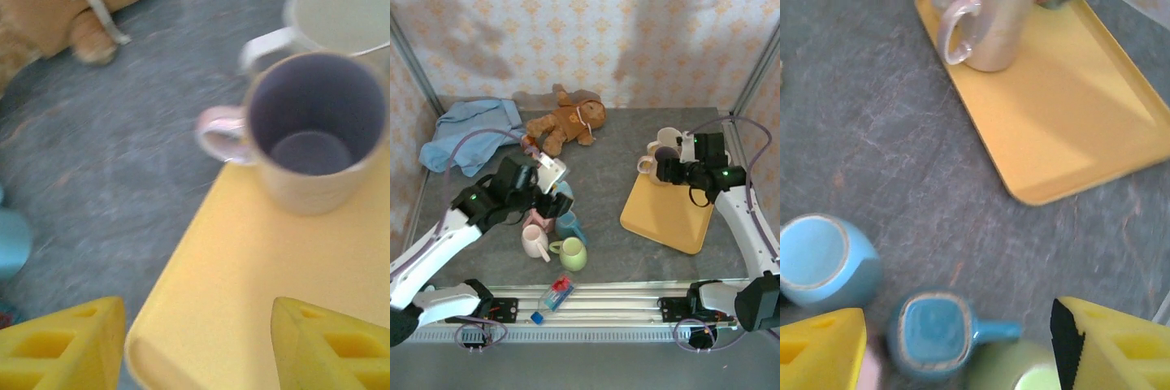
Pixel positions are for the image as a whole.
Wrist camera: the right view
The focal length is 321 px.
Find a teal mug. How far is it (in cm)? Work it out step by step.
Pixel: (932, 333)
Endpoints: (928, 291), (967, 361)
Span in the image = √((967 - 928)² + (361 - 291)²) = 80 px
Physical span ≈ 5.3 cm
Depth = focal length × physical span / span in the image = 321 × 5.3 / 80 = 21.3 cm
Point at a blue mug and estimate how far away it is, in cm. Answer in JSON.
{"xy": [820, 263], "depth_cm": 23.0}
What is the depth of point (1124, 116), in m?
0.441
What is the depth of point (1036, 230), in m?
0.366
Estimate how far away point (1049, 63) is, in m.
0.467
